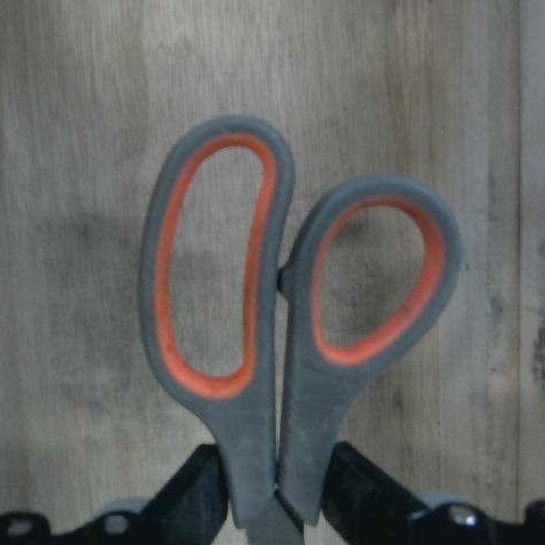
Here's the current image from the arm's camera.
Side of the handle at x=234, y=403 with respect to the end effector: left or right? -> left
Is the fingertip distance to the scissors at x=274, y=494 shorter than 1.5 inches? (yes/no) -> yes
